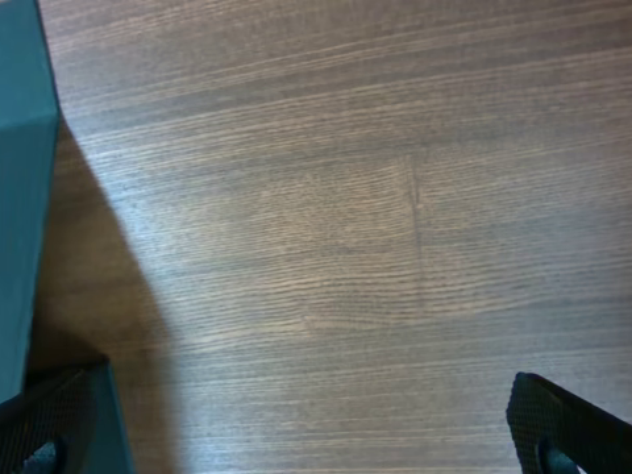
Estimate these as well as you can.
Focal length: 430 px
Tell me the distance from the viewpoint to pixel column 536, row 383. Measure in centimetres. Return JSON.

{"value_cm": 8.7}

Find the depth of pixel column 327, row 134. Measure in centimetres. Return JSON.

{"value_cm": 26.2}

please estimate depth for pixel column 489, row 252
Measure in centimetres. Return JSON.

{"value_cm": 26.1}

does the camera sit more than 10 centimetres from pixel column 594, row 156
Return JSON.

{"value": true}

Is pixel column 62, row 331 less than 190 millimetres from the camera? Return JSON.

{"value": false}

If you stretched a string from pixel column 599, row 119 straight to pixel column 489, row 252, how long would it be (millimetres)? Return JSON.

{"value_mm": 99}

